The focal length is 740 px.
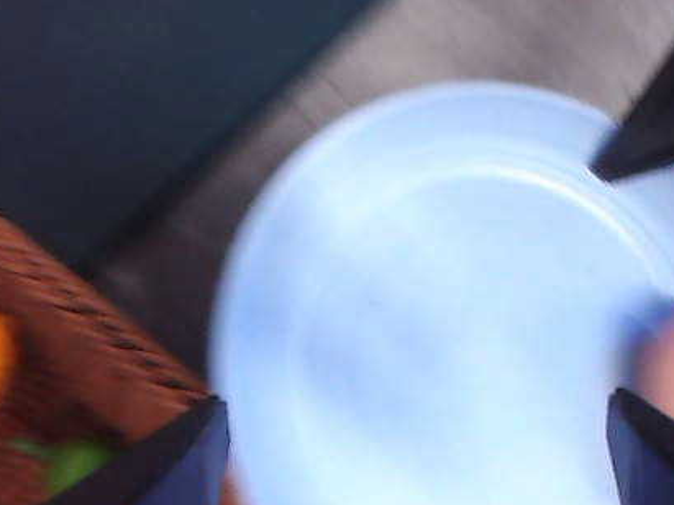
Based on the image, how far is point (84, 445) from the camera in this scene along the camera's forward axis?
1.003 ft

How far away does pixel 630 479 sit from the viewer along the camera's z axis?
0.362ft

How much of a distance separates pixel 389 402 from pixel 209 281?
12.9 centimetres

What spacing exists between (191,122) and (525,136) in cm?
18.4

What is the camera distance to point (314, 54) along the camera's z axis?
1.337 feet

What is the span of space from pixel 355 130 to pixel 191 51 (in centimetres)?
17.4

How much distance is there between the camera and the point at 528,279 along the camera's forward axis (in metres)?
0.285

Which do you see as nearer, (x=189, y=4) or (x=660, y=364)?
(x=660, y=364)

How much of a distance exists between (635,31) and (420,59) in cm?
13.1

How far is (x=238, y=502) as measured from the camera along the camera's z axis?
286 millimetres

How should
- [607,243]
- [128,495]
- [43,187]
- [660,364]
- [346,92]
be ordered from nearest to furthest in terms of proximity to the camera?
[128,495] → [660,364] → [607,243] → [43,187] → [346,92]

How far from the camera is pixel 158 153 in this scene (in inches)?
15.16

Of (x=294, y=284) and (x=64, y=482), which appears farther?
(x=64, y=482)

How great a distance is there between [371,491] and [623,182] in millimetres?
151

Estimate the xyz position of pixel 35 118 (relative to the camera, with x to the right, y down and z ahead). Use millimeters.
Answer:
(-148, -66, 390)

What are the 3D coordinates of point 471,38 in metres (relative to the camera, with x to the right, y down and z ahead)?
(0.076, -0.123, 0.417)

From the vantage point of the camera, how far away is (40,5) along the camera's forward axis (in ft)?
1.350

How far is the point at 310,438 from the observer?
0.868ft

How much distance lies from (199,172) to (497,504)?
218mm

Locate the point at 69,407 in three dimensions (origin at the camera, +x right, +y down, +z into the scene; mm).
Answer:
(-113, 66, 338)

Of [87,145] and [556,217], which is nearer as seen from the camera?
[556,217]

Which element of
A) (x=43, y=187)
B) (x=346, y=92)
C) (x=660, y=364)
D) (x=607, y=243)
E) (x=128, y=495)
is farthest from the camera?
(x=346, y=92)

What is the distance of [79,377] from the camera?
324mm
